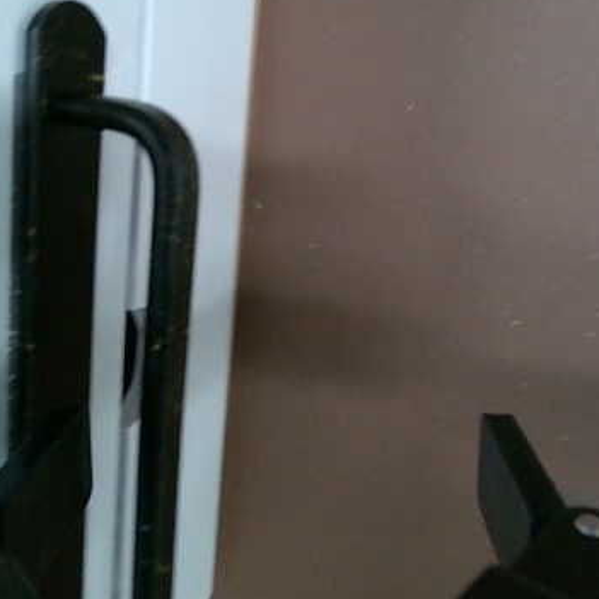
Report the handle at <161, 348>'s offset above or below the gripper's aim line in the end effector's frame.
(a) down 3.3 centimetres
(b) up 3.3 centimetres
Answer:
b
Compute the lateral displacement of the handle at <161, 348> from the center of the fingertips.
(a) right 2.5 centimetres
(b) left 2.5 centimetres
Answer:
b
